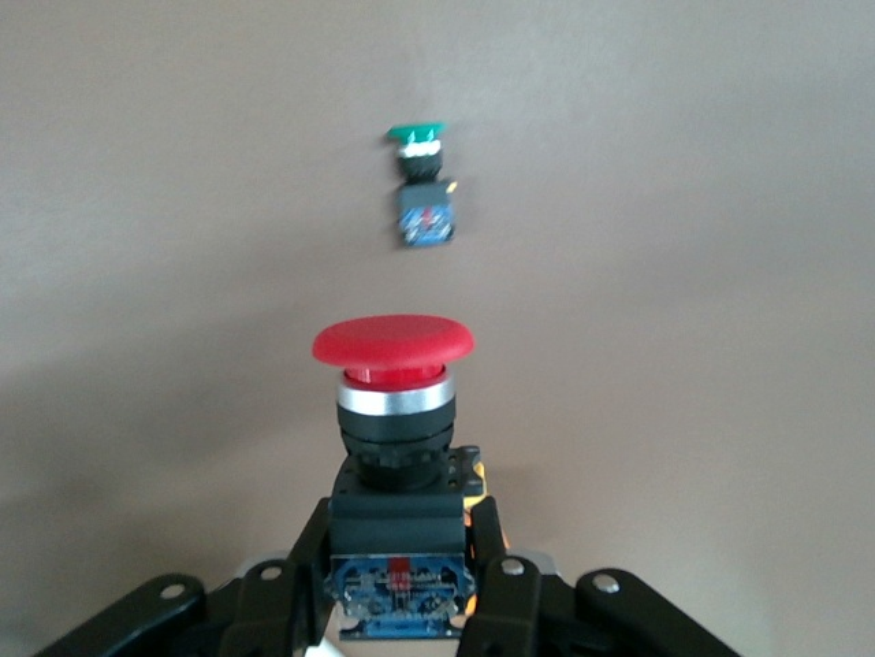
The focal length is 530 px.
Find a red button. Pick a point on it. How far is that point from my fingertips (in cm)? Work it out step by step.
Where the fingertips would meet: at (405, 523), depth ≈ 16.4 cm
Red button: at (399, 352), depth ≈ 12.7 cm
Ahead = object depth - fingertip depth = 12.7 - 16.4 = -3.7 cm
Right of the fingertips ≈ 0.1 cm
Down from the fingertips ≈ -5.5 cm
Total distance = √(ahead² + right² + down²) = √((-3.7)² + 0.1² + (-5.5)²) = 6.6 cm
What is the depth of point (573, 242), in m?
0.400
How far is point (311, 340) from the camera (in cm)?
40.2
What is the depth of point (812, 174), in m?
0.403
